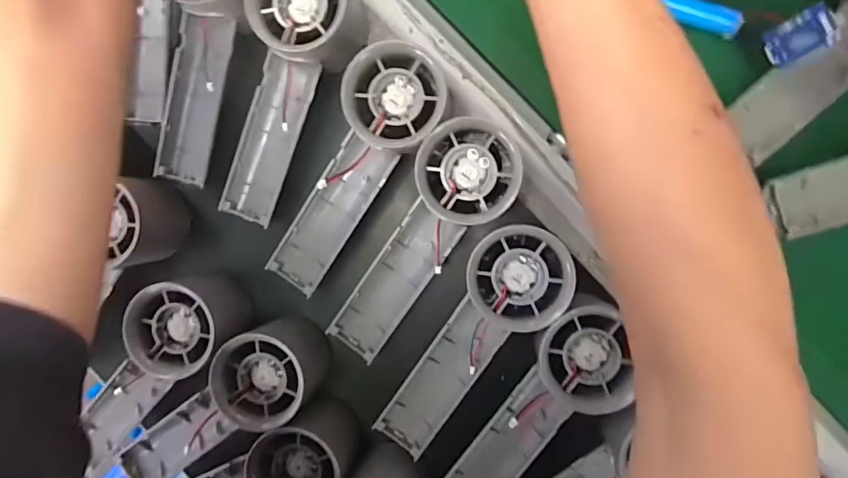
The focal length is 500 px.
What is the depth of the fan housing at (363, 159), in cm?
29.9
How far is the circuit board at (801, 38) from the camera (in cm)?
26.4
